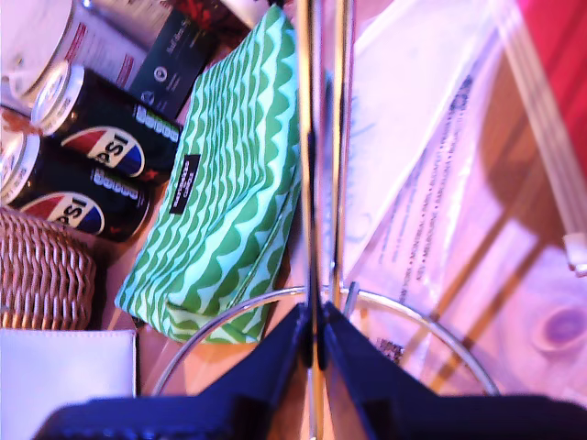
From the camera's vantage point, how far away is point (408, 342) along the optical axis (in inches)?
7.79

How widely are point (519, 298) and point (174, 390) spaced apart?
0.755 feet

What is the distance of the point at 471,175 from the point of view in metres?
0.20

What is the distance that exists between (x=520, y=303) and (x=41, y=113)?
1.121 feet

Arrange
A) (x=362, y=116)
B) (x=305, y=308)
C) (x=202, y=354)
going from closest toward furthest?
(x=305, y=308) → (x=362, y=116) → (x=202, y=354)

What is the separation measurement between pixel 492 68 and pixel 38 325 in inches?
14.36

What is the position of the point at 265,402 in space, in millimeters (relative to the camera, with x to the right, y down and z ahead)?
(-6, 32, 74)

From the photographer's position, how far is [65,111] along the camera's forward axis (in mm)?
309

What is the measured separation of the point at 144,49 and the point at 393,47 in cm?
25.8

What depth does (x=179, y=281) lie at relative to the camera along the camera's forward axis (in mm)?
226

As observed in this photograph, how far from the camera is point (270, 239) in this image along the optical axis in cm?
23.9

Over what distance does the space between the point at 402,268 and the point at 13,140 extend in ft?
1.07

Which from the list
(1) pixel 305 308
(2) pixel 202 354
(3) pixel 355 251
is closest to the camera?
(1) pixel 305 308

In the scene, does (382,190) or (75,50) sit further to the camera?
(75,50)

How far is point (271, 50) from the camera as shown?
25.7cm

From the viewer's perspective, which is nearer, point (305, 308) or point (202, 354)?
point (305, 308)

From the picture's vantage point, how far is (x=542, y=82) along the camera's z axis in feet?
0.65

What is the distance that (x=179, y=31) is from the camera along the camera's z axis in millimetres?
391

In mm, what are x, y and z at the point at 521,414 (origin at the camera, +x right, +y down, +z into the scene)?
(28, 24, 53)

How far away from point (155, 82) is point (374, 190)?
0.27 metres

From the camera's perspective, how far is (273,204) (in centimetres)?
23.5

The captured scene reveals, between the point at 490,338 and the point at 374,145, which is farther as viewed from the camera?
the point at 374,145

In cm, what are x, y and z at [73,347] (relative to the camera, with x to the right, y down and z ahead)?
(-16.3, 8.9, 30.1)
